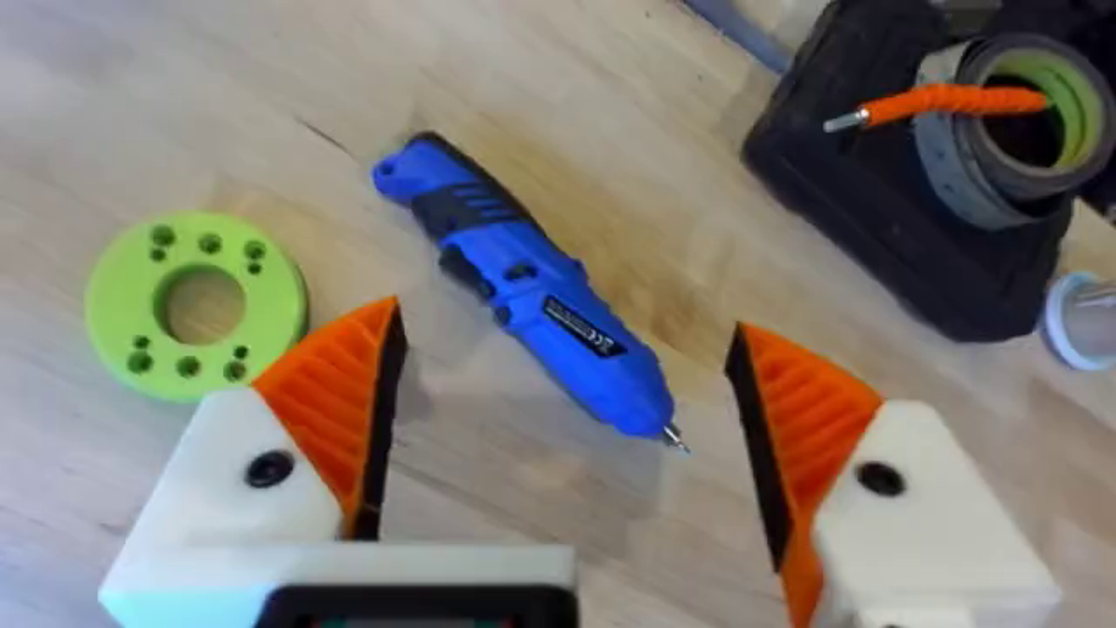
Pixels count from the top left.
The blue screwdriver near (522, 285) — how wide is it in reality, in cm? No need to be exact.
Close to 5 cm.
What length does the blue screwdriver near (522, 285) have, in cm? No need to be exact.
Around 22 cm, longest side.
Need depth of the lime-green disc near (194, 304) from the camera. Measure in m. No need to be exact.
Maybe 0.31 m.
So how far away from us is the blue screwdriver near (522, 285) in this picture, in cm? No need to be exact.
33 cm from the camera.
